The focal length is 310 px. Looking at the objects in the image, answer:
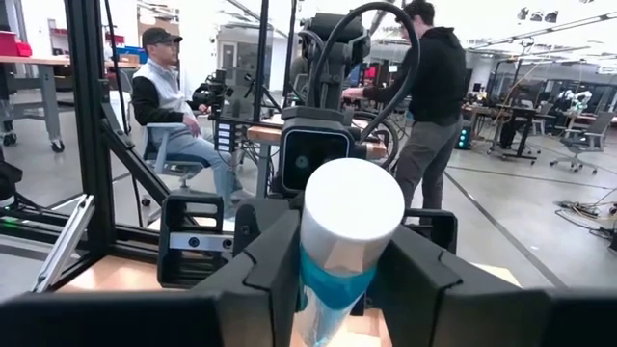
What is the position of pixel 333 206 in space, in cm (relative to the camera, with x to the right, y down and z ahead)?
(0.6, 0.9, 7.4)

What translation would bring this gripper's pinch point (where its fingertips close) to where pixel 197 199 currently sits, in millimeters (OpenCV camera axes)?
(-80, -1, 87)

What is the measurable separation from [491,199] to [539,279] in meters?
1.484

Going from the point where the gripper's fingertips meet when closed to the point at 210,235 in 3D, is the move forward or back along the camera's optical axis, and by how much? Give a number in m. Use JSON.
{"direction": "forward", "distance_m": 0.082}

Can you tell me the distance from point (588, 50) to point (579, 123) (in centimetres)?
111.1

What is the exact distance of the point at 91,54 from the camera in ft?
1.471

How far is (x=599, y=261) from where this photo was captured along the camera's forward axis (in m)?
2.384

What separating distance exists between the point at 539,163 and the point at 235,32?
5246 millimetres

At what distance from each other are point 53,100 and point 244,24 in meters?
2.498

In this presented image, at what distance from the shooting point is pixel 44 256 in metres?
0.516

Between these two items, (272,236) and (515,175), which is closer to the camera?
(272,236)

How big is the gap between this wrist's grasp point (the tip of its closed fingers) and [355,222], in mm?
38

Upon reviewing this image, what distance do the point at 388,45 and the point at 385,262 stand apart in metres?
6.137

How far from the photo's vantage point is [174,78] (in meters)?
2.197

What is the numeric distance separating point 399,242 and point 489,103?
615.7 cm

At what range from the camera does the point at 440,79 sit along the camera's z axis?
1.751 meters

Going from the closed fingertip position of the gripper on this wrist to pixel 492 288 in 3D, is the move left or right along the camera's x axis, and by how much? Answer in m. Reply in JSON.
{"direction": "right", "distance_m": 0.024}

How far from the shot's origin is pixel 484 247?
2.449 metres

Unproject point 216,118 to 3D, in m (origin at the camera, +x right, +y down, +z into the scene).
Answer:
(-0.547, -0.319, 1.886)

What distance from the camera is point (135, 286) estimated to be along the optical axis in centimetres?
47.2

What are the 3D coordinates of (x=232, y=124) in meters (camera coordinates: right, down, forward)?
(-0.445, -0.276, 1.875)

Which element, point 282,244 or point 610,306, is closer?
point 610,306

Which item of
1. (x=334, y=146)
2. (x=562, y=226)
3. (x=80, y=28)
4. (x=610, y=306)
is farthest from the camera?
(x=562, y=226)

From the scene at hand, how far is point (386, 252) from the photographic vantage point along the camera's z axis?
84 millimetres

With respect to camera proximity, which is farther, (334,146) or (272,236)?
(334,146)

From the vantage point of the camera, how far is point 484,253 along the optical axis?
93.23 inches

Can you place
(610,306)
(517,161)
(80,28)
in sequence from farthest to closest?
1. (517,161)
2. (80,28)
3. (610,306)
